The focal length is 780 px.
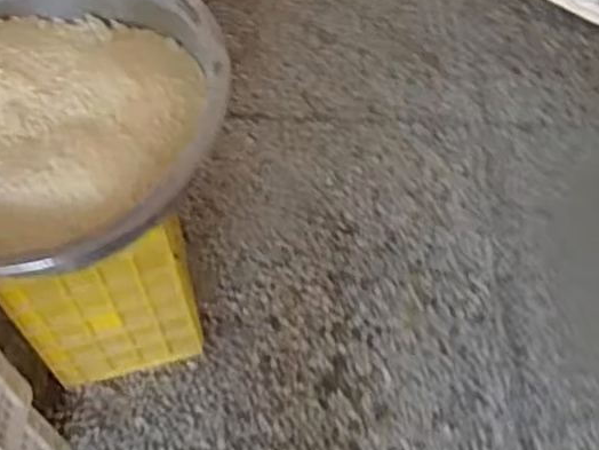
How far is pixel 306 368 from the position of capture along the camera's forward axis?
1.517m

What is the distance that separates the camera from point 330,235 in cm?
167.6

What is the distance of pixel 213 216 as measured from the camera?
166.9cm

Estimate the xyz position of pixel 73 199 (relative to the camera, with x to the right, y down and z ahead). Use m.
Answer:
(-0.285, -0.032, 0.971)

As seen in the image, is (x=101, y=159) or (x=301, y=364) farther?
(x=301, y=364)

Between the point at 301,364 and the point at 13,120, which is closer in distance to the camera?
the point at 13,120

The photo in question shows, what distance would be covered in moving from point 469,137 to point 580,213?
0.934 ft

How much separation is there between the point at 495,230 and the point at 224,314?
0.593m

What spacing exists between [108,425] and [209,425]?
0.181 m

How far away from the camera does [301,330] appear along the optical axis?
1.559 metres

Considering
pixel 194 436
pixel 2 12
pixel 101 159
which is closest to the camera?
pixel 101 159

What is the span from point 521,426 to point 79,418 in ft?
2.564

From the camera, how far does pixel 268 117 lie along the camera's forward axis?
182.1cm

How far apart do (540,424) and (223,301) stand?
24.03 inches

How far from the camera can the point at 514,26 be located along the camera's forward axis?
6.564 ft

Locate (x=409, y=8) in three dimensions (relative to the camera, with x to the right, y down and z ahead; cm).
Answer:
(29.2, -57.3, 204.0)

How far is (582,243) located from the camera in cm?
167.9

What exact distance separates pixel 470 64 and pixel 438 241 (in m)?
0.518

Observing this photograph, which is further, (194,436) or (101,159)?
(194,436)

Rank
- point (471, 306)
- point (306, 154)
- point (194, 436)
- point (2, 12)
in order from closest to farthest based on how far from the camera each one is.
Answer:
point (2, 12), point (194, 436), point (471, 306), point (306, 154)

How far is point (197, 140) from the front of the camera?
993 millimetres

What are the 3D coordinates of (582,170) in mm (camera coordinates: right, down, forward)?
(621, -127, 1776)

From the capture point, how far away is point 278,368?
151.2 centimetres
